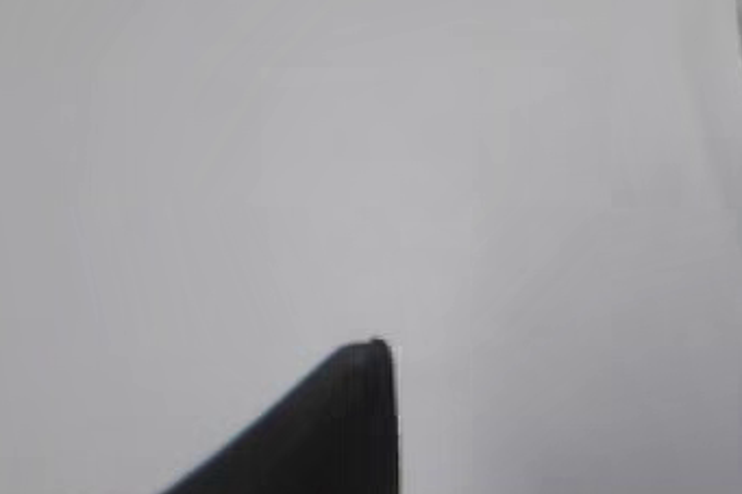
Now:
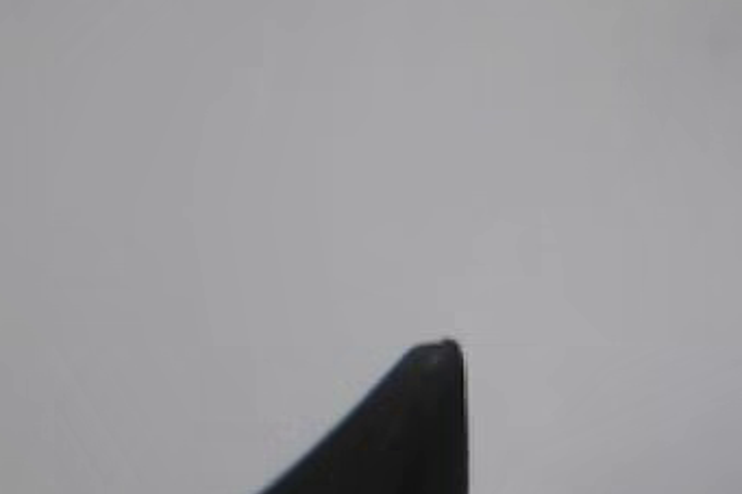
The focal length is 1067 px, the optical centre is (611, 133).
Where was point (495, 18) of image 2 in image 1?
[297, 59]
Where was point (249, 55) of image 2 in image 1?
out of view
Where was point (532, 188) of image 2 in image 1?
[354, 299]
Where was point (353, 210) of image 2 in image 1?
[128, 344]
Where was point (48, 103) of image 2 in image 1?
out of view
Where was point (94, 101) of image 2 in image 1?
out of view
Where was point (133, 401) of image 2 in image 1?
out of view
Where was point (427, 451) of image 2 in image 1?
on the gripper
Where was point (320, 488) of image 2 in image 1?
on the gripper
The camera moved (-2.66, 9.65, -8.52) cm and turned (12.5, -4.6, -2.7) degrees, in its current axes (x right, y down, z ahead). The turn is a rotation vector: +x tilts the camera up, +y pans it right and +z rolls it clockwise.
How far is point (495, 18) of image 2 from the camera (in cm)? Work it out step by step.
Same point in image 1: (297, 59)
Lens distortion: small
Without the rotation = (297, 59) rotated by (-12.5, 4.6, 2.7) degrees = (385, 280)
Parallax in y = 280 - 18 = 262 px
Pixels from centre = 280 - 133 = 147 px
Depth = (focal length * move down - pixels from centre * move ahead) / parallax = (1067 * 9.65 - 147 * (-8.52)) / 262 = (10296.55 - (-1252.44)) / 262 = 11548.99 / 262 = 44.1 cm
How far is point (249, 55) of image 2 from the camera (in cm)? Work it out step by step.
Same point in image 1: out of view, so can't triangulate
Depth ≈ 43.2 cm
